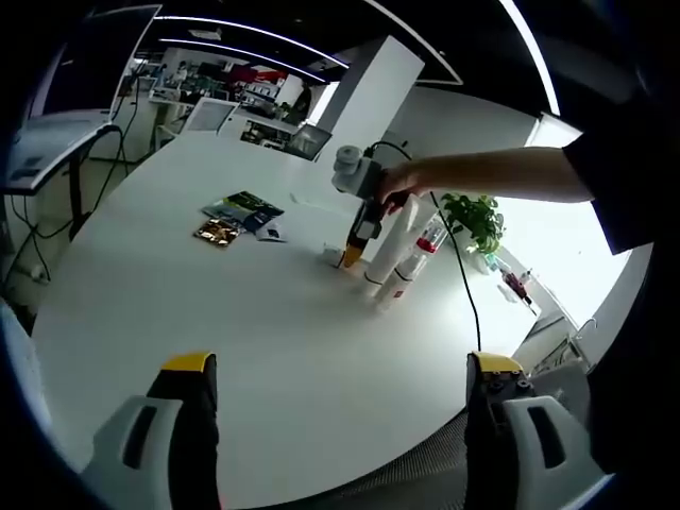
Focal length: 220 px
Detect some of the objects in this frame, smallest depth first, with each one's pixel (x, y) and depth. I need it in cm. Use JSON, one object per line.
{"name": "white bottle", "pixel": [417, 214], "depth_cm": 31.1}
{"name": "brown snack packet", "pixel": [220, 233], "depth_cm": 32.8}
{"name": "white bottle", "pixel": [427, 244], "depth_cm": 35.1}
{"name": "small white packet", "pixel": [272, 231], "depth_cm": 40.5}
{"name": "green potted plant", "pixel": [485, 224], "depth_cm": 93.4}
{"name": "computer monitor", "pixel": [209, 114], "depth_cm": 119.4}
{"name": "black mesh chair", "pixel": [307, 142], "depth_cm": 206.2}

